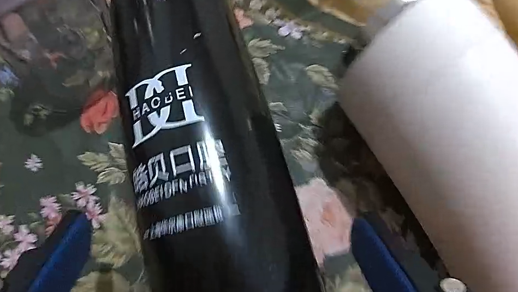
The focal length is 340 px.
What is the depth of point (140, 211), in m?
0.113
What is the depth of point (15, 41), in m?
0.136
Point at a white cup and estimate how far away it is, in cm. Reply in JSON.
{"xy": [469, 146], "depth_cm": 9.4}
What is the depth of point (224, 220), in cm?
9.9
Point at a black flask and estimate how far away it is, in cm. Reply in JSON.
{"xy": [207, 146], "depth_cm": 10.8}
